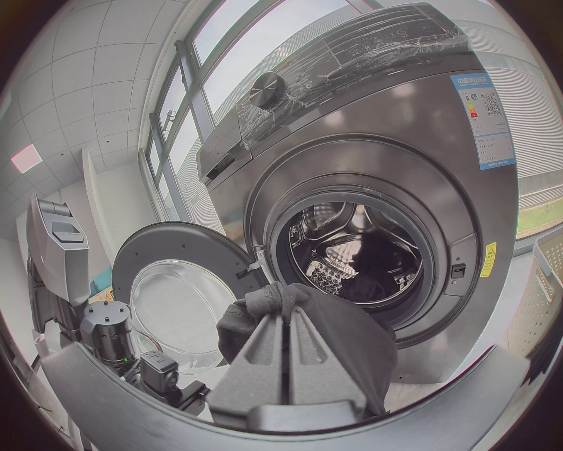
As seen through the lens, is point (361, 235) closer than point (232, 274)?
No

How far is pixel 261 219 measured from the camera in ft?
1.039

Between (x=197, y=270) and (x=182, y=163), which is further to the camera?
(x=182, y=163)

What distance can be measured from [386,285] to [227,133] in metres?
0.529

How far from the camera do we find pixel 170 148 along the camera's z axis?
1.810 metres

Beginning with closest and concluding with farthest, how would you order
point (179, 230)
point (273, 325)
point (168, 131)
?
1. point (273, 325)
2. point (179, 230)
3. point (168, 131)

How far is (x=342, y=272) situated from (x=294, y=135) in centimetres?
54.9

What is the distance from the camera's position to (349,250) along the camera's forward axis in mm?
547

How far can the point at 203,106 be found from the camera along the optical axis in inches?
43.55

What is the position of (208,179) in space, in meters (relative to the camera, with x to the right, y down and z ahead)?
(-0.188, -0.118, 0.357)

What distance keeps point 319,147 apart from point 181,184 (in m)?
2.503

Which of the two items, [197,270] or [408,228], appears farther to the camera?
[197,270]

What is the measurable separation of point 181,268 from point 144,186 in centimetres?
363.4

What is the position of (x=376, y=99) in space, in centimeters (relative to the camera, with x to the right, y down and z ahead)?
(10.7, -14.1, 12.3)

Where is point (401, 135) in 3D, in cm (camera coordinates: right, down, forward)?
(13.3, -10.0, 12.7)

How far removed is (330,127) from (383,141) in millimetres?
66

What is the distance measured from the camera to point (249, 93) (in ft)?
0.640

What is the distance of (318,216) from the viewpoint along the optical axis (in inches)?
22.52

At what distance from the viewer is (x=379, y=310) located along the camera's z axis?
0.944 feet

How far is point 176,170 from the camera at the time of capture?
78.23 inches

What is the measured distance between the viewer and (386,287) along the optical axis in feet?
1.132

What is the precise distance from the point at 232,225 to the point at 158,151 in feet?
8.876

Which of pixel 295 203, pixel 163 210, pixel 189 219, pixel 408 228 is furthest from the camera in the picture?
pixel 163 210
